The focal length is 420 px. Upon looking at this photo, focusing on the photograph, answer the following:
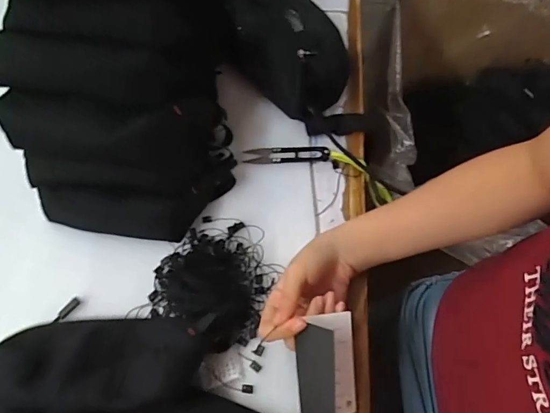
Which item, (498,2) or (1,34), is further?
(498,2)

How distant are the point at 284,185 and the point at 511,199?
0.751 ft

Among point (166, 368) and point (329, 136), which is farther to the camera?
point (329, 136)

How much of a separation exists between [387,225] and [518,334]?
15.4cm

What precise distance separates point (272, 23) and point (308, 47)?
0.06m

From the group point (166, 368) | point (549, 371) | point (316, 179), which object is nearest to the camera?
point (549, 371)

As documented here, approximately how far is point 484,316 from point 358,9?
1.582 feet

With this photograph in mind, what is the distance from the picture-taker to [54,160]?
0.42 meters

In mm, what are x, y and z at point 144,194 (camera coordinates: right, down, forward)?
(-135, -13, 438)

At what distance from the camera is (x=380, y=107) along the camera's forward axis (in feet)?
2.44

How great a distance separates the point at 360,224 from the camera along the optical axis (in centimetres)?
42.0

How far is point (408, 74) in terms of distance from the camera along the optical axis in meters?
1.02

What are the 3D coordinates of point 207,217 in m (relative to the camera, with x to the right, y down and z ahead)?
(-0.076, 0.012, 0.472)

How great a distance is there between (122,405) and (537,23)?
1.07 m

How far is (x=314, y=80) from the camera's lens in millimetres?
502

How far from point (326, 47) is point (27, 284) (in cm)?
44.2

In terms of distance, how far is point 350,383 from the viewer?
364 millimetres

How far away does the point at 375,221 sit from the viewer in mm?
419

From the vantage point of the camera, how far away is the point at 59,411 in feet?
1.06

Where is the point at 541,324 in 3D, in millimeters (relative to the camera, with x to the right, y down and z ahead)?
(168, 74, 259)

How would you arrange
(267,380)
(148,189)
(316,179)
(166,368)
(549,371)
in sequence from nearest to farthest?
(549,371) → (166,368) → (267,380) → (148,189) → (316,179)

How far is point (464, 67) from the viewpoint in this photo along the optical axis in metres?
1.01

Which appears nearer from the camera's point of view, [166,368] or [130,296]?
[166,368]
